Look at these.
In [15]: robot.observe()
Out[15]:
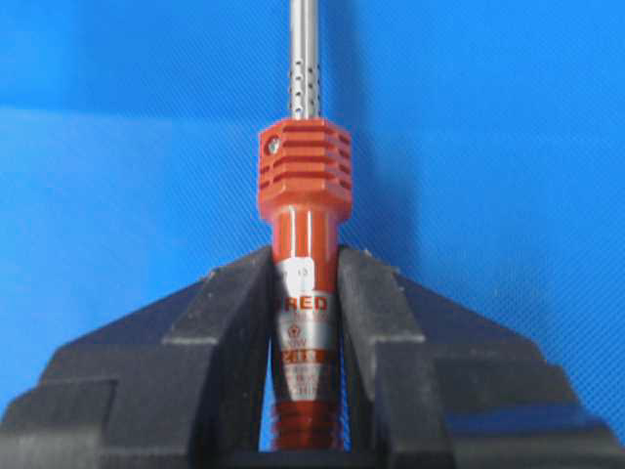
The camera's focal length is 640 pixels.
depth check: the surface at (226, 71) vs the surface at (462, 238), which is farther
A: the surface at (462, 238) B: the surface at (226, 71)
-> B
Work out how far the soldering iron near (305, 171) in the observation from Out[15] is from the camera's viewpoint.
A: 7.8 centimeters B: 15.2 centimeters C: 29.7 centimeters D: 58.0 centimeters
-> B
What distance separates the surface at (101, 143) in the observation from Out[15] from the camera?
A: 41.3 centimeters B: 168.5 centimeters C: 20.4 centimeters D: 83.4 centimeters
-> C
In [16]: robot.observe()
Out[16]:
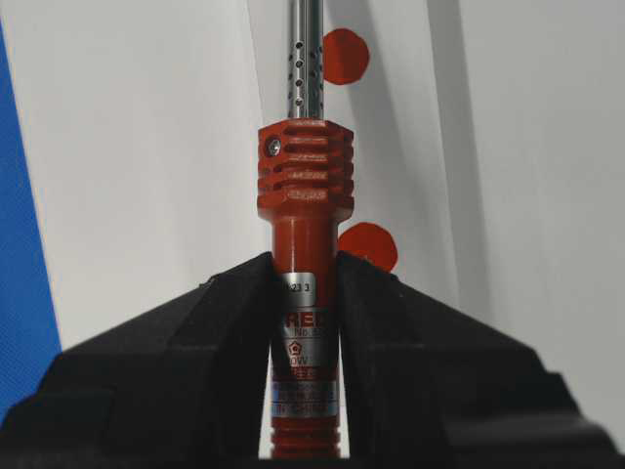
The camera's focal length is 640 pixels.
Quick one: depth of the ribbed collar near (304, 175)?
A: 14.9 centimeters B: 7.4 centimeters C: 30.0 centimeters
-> A
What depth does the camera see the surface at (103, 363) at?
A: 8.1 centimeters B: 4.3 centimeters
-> A
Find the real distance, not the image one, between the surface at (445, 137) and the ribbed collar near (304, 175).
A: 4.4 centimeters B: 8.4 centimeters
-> B
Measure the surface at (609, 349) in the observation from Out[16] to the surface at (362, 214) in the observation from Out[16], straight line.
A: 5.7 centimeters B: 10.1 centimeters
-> B
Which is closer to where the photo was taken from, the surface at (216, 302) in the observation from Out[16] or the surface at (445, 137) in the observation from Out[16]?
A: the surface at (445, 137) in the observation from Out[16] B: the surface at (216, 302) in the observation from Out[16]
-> B
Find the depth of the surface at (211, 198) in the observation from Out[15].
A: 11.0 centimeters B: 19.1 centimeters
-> B
